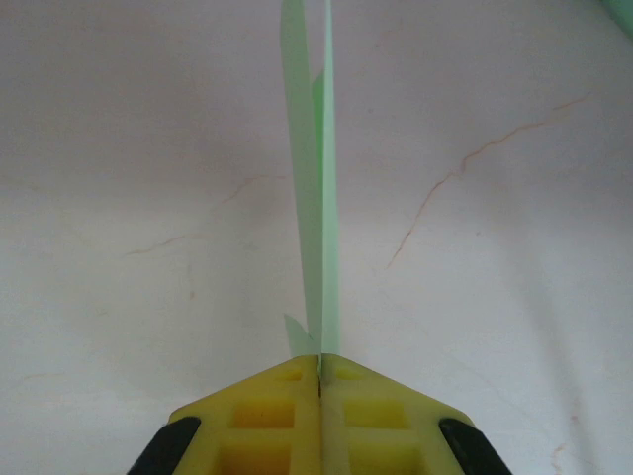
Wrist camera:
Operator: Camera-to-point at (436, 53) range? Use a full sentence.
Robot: Relative to the camera, the point at (436, 53) sits at a depth of 9.7 in.
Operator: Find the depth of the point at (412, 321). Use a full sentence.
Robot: As far as I can tell, the point at (412, 321) is 9.9 in from the camera.
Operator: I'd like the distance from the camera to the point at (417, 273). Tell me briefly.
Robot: The scene depth at the point at (417, 273) is 9.8 in.
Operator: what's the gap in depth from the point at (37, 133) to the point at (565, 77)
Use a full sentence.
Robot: The point at (565, 77) is farther from the camera than the point at (37, 133) by 1.7 in.
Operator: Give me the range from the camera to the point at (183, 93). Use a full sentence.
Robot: As far as I can tell, the point at (183, 93) is 8.9 in from the camera.
